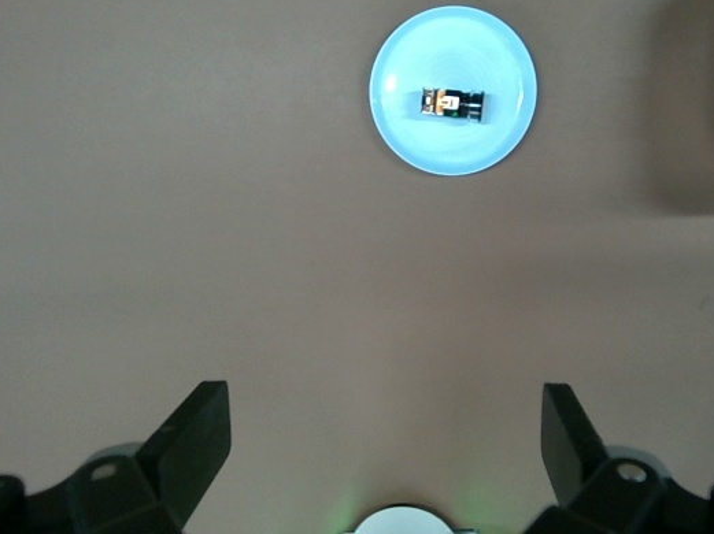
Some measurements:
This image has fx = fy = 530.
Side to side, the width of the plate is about 18.8 cm.
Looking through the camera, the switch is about 58.0 cm away.
